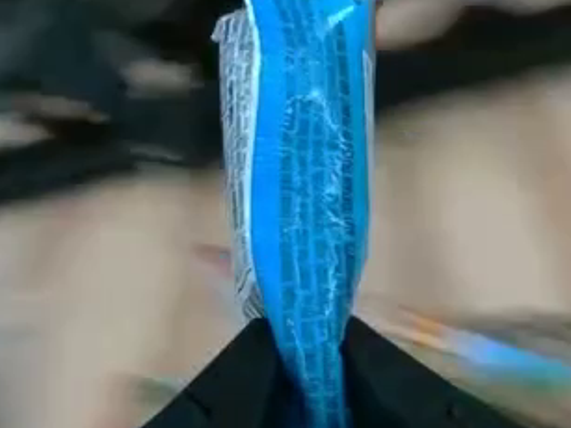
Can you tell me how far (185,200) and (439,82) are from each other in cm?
19.6

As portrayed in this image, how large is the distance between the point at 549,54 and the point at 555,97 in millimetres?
45

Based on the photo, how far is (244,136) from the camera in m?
0.093

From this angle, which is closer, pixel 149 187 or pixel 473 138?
pixel 473 138

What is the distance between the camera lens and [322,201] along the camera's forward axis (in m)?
0.090

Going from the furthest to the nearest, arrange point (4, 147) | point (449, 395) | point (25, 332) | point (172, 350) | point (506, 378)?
point (4, 147) → point (25, 332) → point (172, 350) → point (506, 378) → point (449, 395)

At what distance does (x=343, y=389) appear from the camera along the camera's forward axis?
0.088m

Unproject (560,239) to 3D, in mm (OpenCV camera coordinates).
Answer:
(136, 13, 305)

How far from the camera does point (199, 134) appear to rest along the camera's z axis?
0.438 metres

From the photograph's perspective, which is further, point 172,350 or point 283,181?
point 172,350

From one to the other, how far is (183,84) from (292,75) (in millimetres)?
358

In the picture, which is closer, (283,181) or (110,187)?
(283,181)

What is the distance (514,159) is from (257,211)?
11.91 inches

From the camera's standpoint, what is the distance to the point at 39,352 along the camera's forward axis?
14.00 inches

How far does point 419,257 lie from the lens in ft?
1.063

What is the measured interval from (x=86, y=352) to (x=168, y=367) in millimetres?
60

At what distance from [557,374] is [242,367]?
8.11 inches

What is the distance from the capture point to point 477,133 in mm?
385

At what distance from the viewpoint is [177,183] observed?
0.446m

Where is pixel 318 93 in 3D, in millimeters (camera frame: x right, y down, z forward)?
(5, -18, 93)

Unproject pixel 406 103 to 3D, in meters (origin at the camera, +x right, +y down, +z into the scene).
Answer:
(0.085, -0.078, 0.434)

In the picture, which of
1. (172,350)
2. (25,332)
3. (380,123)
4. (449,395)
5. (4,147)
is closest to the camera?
(449,395)

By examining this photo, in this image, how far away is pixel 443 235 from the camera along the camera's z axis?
13.02 inches
